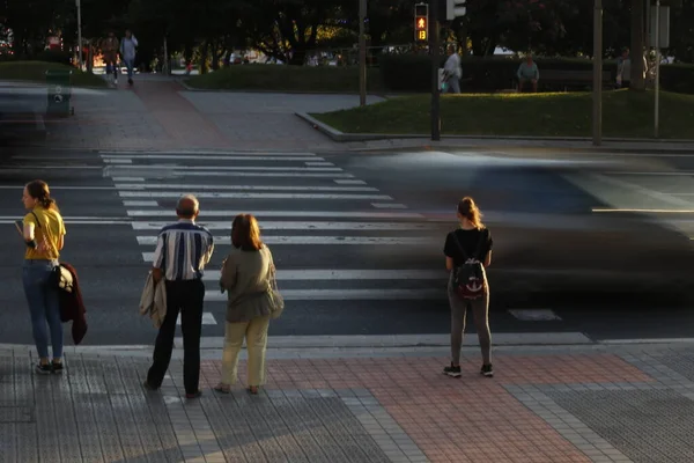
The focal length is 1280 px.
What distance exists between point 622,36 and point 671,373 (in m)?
41.5

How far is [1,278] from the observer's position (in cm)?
1454

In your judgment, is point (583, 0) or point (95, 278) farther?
point (583, 0)

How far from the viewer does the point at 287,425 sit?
912 cm

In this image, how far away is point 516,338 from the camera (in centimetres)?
1257

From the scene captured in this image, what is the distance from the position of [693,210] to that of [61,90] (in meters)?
18.6

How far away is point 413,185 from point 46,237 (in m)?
11.4

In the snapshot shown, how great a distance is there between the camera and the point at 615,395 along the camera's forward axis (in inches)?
399

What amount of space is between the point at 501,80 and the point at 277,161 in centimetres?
1975

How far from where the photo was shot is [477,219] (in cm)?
1068

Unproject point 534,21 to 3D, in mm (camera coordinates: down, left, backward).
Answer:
(-7645, -6845, -46719)

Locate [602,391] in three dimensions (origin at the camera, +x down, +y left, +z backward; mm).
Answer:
(1282, -2041, -10266)

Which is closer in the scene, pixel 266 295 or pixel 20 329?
pixel 266 295

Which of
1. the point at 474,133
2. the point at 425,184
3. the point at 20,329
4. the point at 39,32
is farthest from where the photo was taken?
the point at 39,32

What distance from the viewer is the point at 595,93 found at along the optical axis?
31234 mm

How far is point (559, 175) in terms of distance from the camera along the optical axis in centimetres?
1597

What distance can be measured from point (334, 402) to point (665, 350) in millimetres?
3627

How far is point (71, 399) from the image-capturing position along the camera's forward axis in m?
9.58

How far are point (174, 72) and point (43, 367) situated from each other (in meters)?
58.7

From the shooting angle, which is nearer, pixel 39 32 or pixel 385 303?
pixel 385 303

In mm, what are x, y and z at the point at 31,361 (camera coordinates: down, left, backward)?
(1093, 2647, -10773)

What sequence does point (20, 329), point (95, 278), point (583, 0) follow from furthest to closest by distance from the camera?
point (583, 0), point (95, 278), point (20, 329)

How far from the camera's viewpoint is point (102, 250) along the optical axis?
1623 cm
